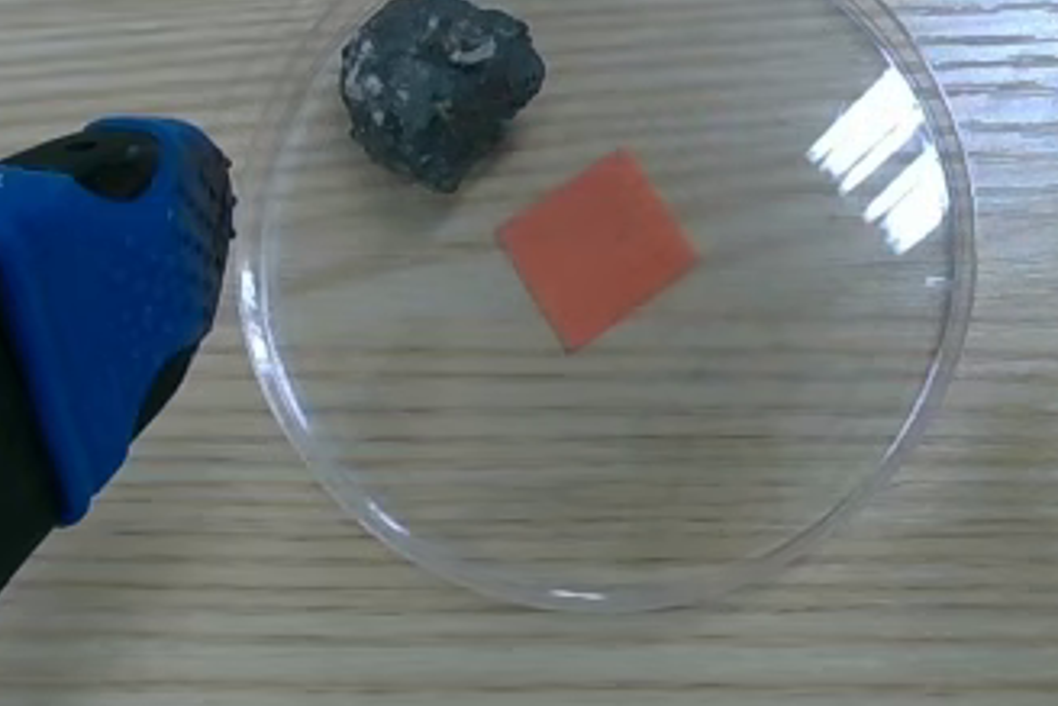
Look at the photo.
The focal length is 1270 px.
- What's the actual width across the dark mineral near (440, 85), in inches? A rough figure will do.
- 1 inch
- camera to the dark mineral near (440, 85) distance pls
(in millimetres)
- 153 millimetres
